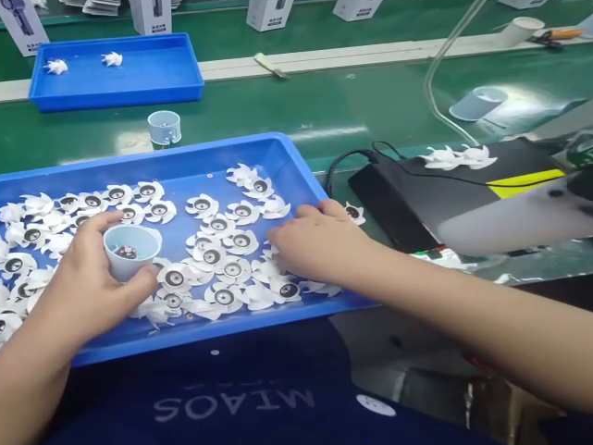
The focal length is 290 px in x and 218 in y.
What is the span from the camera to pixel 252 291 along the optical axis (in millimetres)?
360

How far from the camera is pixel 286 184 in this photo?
437mm

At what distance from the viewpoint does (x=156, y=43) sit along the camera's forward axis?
1.812 ft

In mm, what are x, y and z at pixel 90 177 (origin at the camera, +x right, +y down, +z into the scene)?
(-279, -84, 340)

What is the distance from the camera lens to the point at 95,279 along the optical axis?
0.181 meters

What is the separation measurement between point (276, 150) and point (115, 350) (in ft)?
1.220

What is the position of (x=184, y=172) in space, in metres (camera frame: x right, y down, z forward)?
(-0.159, -0.100, 0.410)

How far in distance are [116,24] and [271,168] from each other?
97.1 cm

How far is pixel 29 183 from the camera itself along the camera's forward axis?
30.6 centimetres

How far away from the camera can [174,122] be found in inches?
16.86

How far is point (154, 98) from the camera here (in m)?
0.484

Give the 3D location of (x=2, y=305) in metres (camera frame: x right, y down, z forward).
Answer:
(-0.321, 0.132, 0.244)

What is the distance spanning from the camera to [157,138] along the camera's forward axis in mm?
435

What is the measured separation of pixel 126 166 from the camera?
0.359 metres
